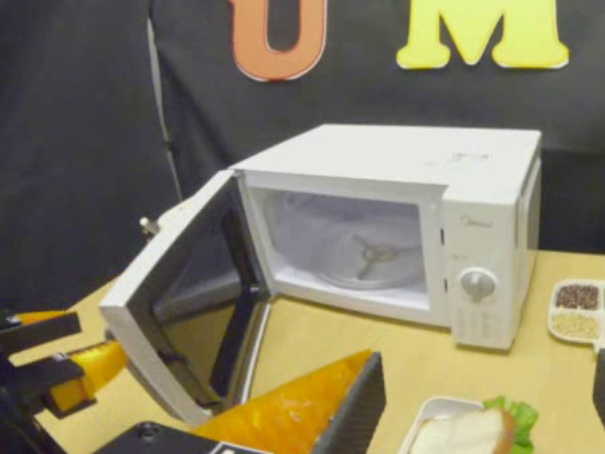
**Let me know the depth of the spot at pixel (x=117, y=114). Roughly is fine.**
It's roughly 93 cm from the lens.

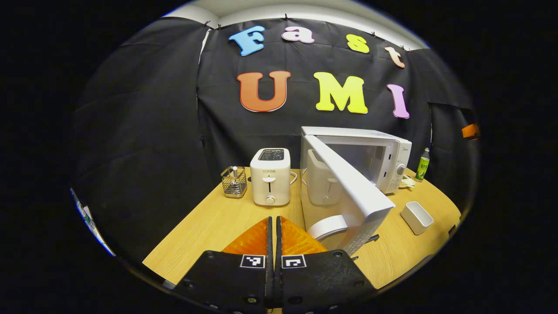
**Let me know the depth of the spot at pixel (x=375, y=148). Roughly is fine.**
It's roughly 44 cm from the lens.

